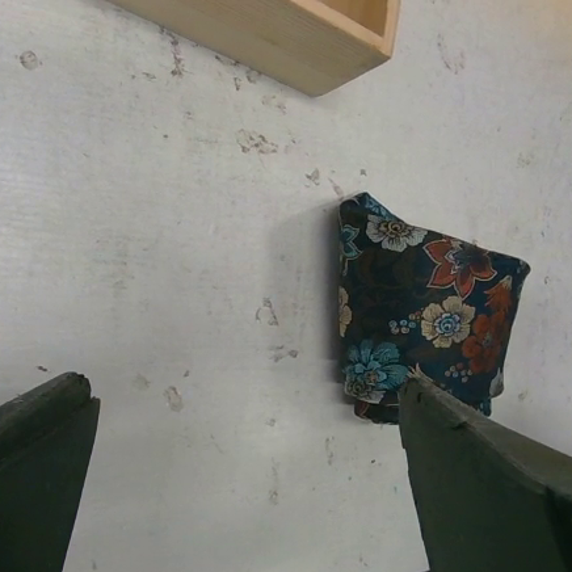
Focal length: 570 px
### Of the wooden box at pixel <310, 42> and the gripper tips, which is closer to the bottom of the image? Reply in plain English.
The gripper tips are closer to the bottom edge than the wooden box at pixel <310, 42>.

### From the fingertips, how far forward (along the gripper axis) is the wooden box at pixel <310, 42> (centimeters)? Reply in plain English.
Still 15.6 cm.

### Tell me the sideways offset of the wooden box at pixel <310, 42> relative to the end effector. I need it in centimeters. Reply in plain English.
Roughly 2.3 cm right.

